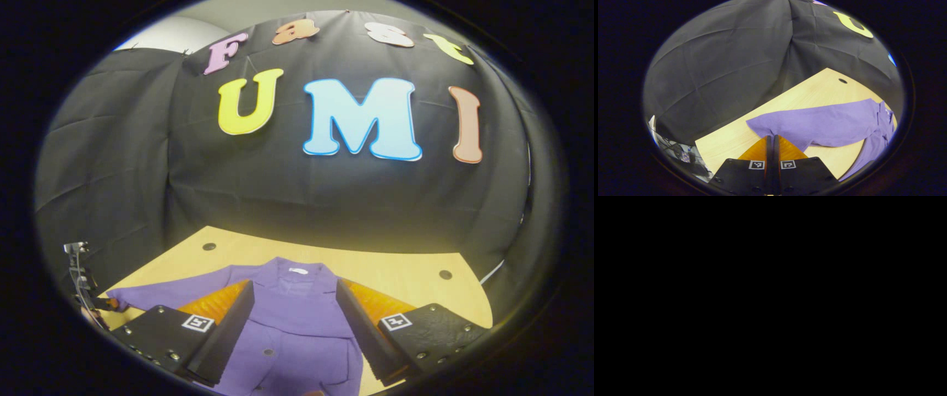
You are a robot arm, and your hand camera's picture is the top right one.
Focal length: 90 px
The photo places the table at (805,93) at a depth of 0.268 meters.
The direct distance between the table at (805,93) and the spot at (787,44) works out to 0.768 meters.
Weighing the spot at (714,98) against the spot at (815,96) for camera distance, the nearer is the spot at (815,96).
